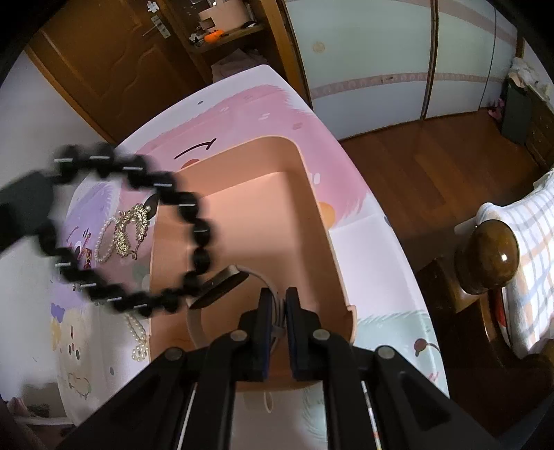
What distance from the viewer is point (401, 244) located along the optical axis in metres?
0.761

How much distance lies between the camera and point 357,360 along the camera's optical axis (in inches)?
2.65

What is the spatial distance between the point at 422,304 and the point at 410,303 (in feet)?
0.035

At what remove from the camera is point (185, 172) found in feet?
0.578

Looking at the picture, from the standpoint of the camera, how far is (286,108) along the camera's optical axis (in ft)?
0.806

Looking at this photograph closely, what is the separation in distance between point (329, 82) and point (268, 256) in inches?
35.23

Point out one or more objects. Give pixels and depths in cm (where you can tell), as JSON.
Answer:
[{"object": "watch", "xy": [222, 282], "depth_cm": 11.9}, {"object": "counter", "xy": [354, 248], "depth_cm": 15.0}, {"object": "pearl strand", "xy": [137, 333]}]

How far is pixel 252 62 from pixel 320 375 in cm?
116.9

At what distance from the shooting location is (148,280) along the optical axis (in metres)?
0.194

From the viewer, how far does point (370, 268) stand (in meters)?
0.141

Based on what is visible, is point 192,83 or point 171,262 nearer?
point 171,262

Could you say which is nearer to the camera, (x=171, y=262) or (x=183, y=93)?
(x=171, y=262)

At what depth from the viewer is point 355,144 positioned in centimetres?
101.1

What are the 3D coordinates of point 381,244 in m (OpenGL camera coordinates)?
(0.078, -0.005, -0.145)

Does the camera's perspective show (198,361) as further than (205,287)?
No

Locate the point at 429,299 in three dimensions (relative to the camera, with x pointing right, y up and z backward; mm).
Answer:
(305, -123, -334)

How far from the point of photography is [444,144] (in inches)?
34.41

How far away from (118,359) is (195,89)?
4.836ft
